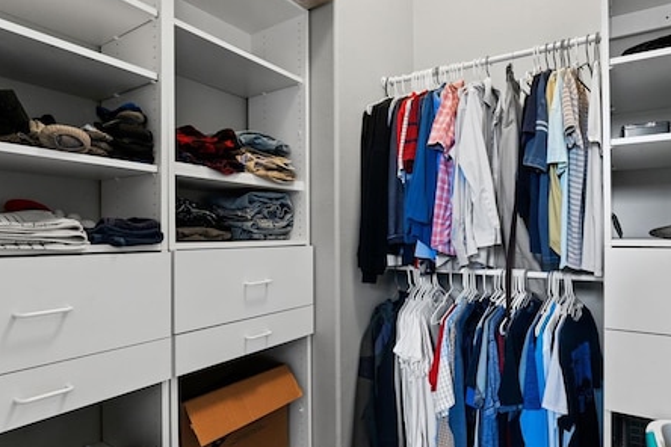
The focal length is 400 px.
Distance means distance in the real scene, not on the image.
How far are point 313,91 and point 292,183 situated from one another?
1.32 ft

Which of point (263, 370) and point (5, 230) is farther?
point (263, 370)

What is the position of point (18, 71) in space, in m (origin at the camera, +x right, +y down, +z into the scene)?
(-0.86, -0.42, 1.28)

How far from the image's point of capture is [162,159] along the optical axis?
1.28 metres

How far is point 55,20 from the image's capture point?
134 centimetres

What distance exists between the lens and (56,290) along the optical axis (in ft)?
3.42

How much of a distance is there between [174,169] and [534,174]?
1.20 m

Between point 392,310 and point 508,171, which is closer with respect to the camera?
point 508,171

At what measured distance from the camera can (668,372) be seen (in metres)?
0.98

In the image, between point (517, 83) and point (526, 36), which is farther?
point (526, 36)

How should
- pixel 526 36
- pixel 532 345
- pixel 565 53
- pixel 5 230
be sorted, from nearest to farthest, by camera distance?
pixel 5 230, pixel 532 345, pixel 565 53, pixel 526 36

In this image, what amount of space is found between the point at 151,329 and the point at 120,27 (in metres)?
0.92

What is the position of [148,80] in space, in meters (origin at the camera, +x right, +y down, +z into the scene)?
(-0.54, -0.42, 1.30)

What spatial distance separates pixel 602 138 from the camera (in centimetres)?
117

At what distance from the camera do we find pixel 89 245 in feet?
3.73

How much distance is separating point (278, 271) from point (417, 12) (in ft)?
5.33

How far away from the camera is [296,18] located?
1.75 meters

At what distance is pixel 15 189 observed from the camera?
4.38 ft

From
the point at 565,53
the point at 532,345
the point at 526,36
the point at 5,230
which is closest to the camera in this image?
the point at 5,230

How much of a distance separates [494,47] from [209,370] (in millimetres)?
1990

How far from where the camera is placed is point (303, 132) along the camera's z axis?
172 cm

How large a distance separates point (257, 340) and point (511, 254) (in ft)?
3.21

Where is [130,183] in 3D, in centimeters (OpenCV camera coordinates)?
(-62, -12, 137)
